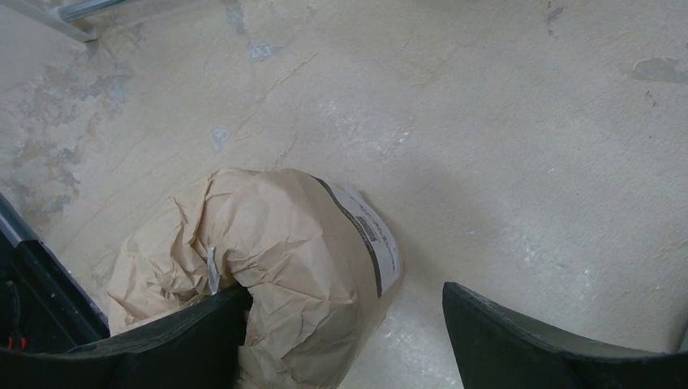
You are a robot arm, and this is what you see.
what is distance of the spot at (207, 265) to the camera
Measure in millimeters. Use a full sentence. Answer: From the viewpoint of this photo, the spot at (207, 265) is 124 millimeters away.
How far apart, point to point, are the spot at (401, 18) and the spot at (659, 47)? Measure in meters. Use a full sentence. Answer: As the crow flies, the spot at (401, 18) to the spot at (659, 47) is 0.145 meters.
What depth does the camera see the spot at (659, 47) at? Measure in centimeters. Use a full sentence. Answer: Measured from the camera, the spot at (659, 47) is 19.1 centimeters away.
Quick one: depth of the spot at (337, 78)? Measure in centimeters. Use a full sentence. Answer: The distance between the lens and the spot at (337, 78) is 24.0 centimeters.
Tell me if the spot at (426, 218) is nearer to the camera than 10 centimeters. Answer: No.
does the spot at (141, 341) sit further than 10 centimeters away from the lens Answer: No.
